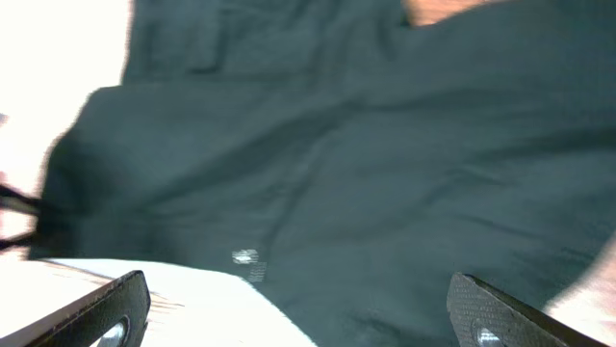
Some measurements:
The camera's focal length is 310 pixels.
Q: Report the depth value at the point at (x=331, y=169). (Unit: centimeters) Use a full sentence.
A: Measured from the camera, the point at (x=331, y=169) is 30.9 centimetres away.
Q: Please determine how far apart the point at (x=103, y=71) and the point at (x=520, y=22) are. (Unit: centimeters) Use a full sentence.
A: As the crow flies, the point at (x=103, y=71) to the point at (x=520, y=22) is 44.2 centimetres.
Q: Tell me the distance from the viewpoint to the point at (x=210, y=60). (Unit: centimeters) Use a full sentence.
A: In camera coordinates, the point at (x=210, y=60) has a depth of 33.3 centimetres.
